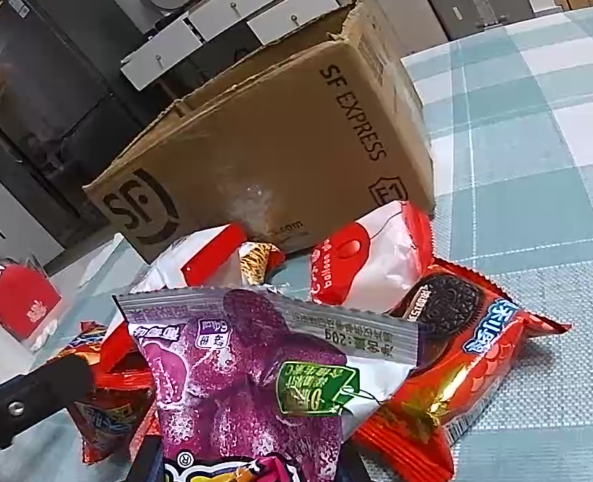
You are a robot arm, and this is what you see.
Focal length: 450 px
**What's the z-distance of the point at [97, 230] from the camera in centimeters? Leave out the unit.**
326.4

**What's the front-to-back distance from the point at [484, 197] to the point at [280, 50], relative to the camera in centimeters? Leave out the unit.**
12.0

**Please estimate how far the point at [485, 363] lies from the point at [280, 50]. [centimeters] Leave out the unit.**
31.7

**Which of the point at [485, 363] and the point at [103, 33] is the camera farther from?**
point at [103, 33]

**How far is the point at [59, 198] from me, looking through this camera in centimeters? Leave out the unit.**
310.4

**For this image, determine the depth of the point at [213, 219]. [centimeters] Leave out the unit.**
28.9

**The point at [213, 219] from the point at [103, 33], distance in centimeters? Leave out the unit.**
270.4

